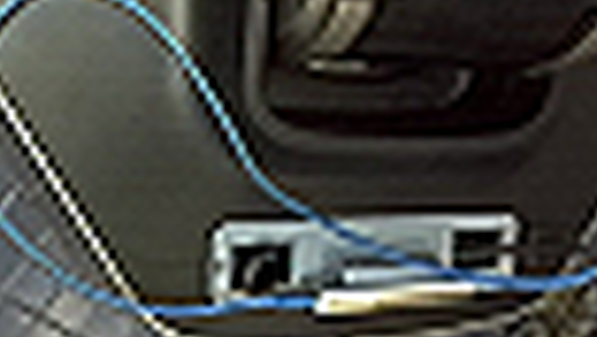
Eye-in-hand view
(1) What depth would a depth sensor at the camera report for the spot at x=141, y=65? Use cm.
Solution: 37.7
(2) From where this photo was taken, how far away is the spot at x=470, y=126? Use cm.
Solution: 47.1
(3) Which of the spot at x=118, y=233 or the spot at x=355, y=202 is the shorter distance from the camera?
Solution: spot at x=118, y=233
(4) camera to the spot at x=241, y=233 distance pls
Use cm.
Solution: 41.2
